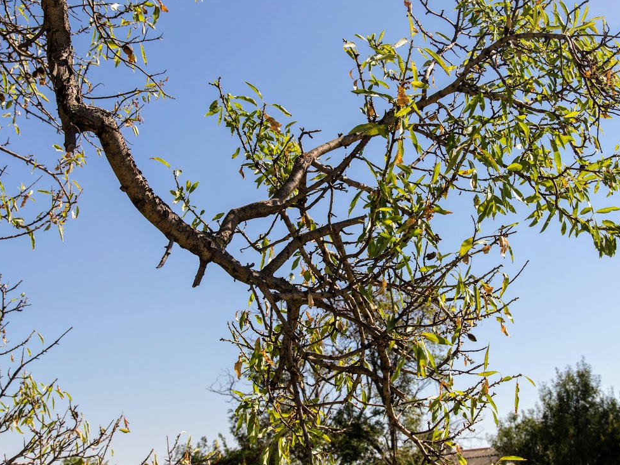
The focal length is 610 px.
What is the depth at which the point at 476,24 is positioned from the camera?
6.75ft

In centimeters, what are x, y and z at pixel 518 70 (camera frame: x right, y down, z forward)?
(67, -52, 190)

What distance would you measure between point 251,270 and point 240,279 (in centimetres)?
4

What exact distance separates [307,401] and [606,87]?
1.36 meters

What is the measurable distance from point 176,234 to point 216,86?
644 millimetres

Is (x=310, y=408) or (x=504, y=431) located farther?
(x=504, y=431)

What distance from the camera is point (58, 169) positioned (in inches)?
133

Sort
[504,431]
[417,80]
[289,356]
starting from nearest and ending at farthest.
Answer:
[417,80] < [289,356] < [504,431]

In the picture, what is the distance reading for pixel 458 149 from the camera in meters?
1.65

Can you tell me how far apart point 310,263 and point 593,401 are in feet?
54.0

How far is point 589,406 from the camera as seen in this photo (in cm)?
1579

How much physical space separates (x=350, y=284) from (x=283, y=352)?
0.41m

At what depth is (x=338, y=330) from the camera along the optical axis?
227 cm

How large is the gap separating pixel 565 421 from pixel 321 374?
15.5 m

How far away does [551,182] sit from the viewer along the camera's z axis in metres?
1.86

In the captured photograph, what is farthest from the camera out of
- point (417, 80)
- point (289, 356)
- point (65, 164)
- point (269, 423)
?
point (65, 164)

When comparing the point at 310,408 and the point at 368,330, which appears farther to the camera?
the point at 310,408

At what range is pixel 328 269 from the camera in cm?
187

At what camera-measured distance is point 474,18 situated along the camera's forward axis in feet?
6.75

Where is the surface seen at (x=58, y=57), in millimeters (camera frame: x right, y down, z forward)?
(-757, -530, 1905)

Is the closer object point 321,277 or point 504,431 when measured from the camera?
point 321,277

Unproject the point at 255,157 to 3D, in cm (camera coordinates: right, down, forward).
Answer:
(-19, -27, 224)

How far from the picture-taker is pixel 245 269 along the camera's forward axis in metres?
1.65
